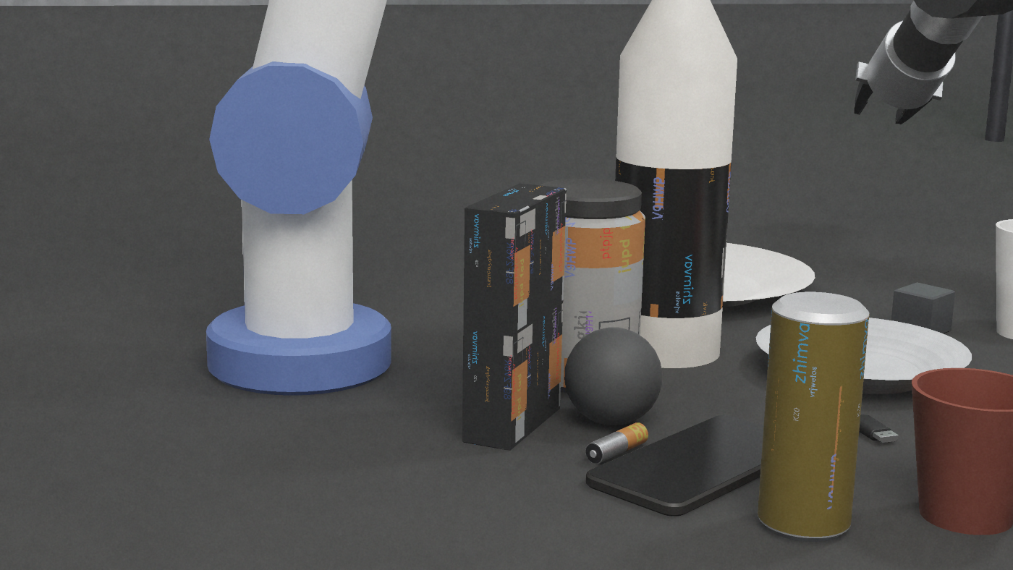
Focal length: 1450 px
Operator: Can you tell me whether the spot at (296, 346) or the cup near (964, 449) is closer to the camera? Return JSON.
Robot: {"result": "cup near (964, 449)"}
Operator: Is it the cube near (924, 307) or the spot at (318, 194) that's farther from the camera? Return JSON.
Robot: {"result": "cube near (924, 307)"}
Operator: Looking at this photo, what's the depth of the plug near (876, 430) in cm? Return JSON.
Robot: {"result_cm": 97.2}
Operator: Which one is more in the foreground, the spot at (346, 40) or the spot at (941, 302)? Return JSON.
Robot: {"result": "spot at (346, 40)"}
Operator: Is the ball near (613, 376) in excess of 200 cm from the lens? Return JSON.
Robot: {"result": false}
Operator: For this image, is the spot at (349, 215) less than 300 cm away from the camera? Return JSON.
Robot: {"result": true}
